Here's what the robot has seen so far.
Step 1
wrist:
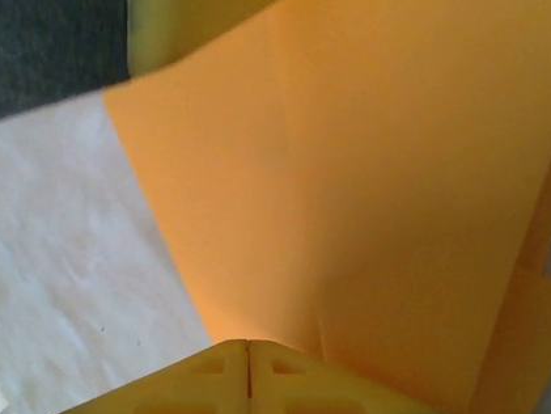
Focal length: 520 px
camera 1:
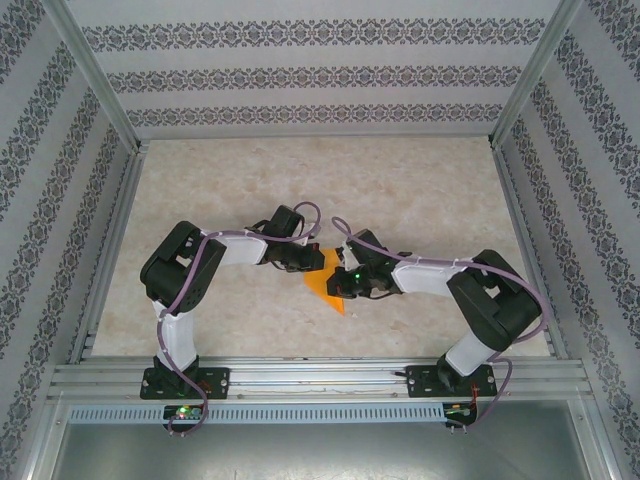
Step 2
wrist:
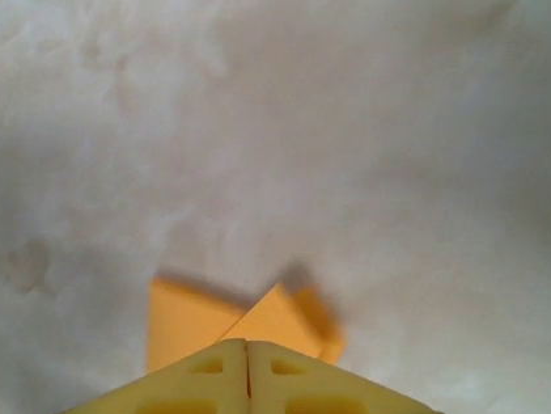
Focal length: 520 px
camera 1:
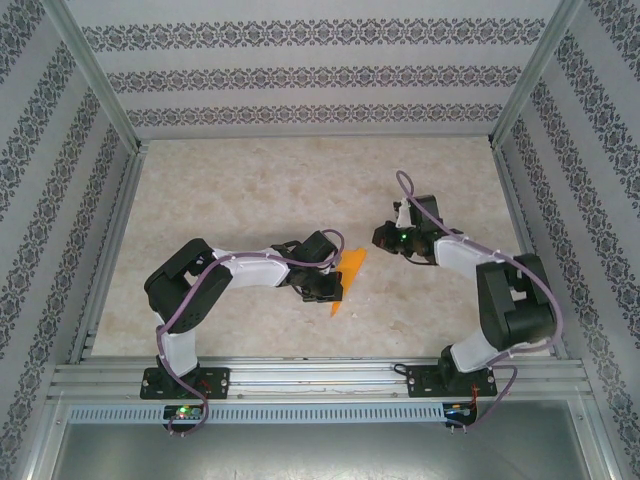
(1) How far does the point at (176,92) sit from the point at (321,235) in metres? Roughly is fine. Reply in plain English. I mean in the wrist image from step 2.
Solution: It comes to 0.08 m.
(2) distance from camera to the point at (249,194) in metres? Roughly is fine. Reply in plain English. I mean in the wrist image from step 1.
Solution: Close to 0.10 m.
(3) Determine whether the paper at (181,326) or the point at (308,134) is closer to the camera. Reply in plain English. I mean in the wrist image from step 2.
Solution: The point at (308,134) is the nearer one.
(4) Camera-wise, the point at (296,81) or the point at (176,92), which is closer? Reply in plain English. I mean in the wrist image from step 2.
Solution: Closer: the point at (296,81)
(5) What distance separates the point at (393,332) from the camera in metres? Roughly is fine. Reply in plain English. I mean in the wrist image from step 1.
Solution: The camera is 0.09 m from the point at (393,332).
